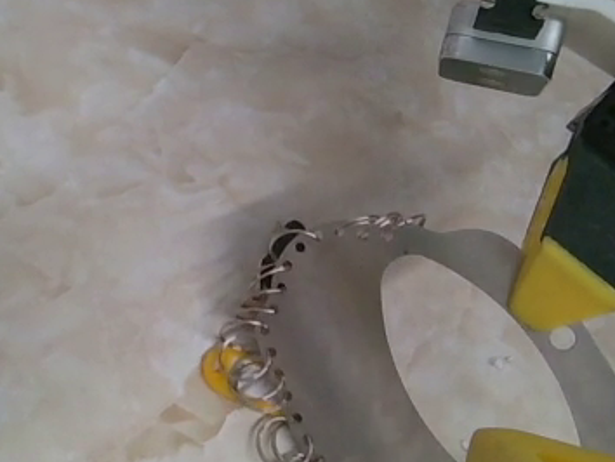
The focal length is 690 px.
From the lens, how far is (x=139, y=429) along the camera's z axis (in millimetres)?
265

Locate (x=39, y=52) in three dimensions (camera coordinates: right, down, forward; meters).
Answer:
(-0.136, -0.090, 0.330)

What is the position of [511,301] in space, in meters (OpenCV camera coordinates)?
(0.076, 0.026, 0.269)

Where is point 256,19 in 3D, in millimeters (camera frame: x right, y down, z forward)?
(-32, -129, 414)

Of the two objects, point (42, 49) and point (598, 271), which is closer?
point (598, 271)

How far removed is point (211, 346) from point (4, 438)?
9.2 centimetres

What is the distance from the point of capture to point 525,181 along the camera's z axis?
17.73 inches

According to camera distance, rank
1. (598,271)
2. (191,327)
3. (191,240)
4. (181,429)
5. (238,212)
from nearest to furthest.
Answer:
1. (598,271)
2. (181,429)
3. (191,327)
4. (191,240)
5. (238,212)

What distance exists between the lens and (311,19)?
17.22 inches

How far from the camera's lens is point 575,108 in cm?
51.9

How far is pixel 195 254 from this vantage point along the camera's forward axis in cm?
31.6

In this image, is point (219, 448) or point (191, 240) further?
point (191, 240)

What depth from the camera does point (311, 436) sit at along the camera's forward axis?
28.0cm

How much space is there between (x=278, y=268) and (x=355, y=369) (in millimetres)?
51

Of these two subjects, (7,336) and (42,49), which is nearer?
(7,336)

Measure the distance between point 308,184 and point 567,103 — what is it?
0.812 feet

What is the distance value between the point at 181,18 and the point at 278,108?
78mm

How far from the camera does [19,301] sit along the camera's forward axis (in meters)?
0.27

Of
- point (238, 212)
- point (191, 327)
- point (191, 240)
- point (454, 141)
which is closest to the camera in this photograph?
point (191, 327)

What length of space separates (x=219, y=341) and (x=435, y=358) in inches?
4.45

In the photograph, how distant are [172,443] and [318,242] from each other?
101 mm

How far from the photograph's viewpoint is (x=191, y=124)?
352mm

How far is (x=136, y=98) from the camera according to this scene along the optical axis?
344 millimetres
